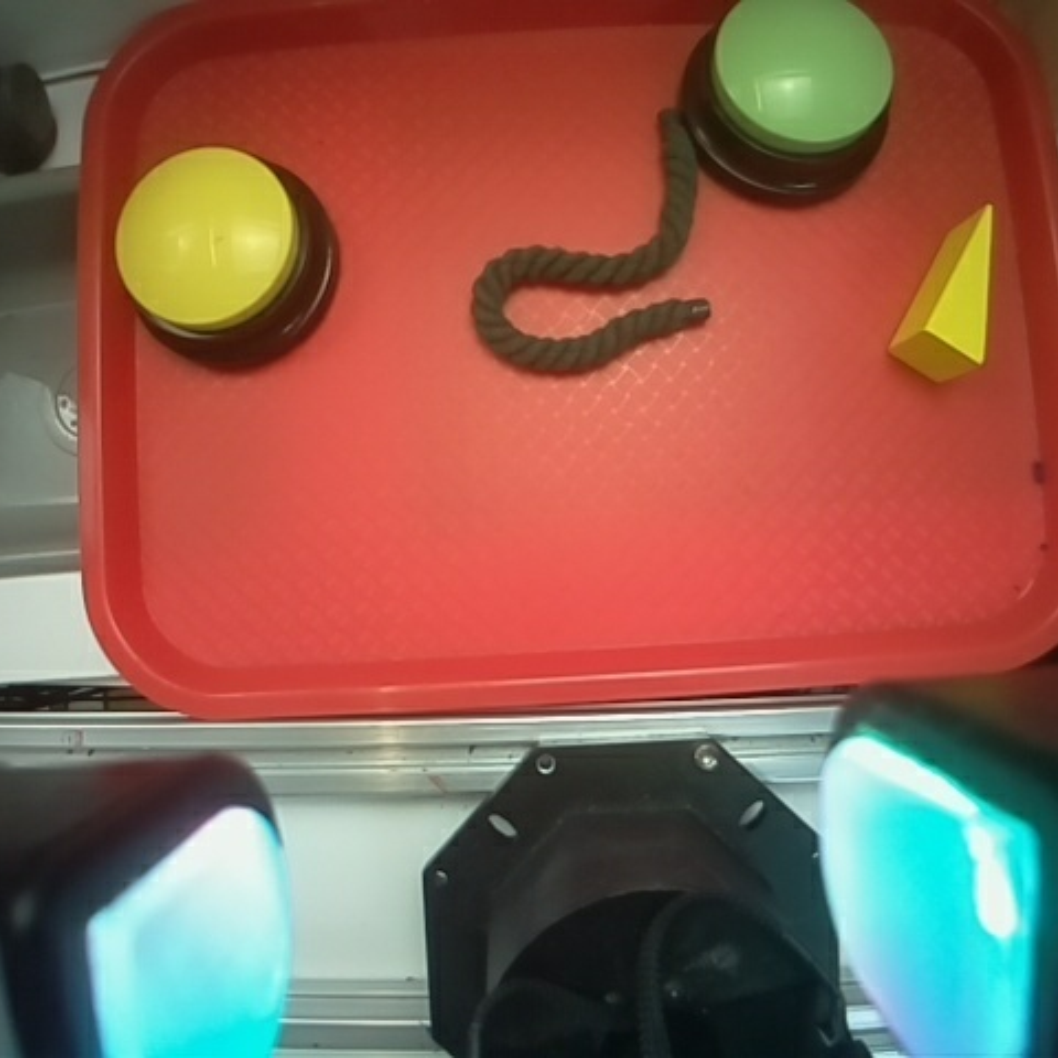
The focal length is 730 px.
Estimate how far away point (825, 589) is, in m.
0.294
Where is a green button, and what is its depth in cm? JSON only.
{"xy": [803, 67], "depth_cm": 26.6}
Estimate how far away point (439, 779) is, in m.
0.287
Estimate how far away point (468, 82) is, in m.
0.303
